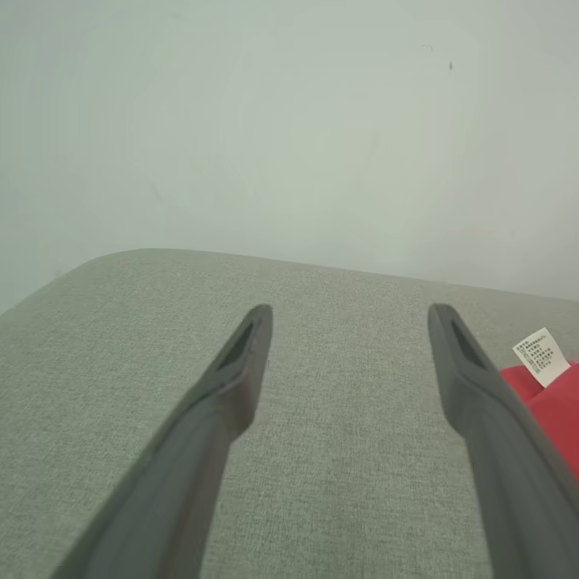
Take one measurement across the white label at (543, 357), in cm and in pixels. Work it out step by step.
Real size ≈ 3.3 cm
Endpoints: (528, 337), (557, 376)
Size in pixels = √((557 - 528)² + (376 - 337)²) = 49 px
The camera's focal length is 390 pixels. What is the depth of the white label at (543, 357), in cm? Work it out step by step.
Depth = focal length × real size / size in pixels = 390 × 3.3 / 49 = 26.3 cm
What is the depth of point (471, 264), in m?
0.63
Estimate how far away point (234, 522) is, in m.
0.19
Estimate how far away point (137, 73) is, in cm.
52.1
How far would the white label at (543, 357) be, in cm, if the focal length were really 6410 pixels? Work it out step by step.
Depth = focal length × real size / size in pixels = 6410 × 3.3 / 49 = 431.7 cm
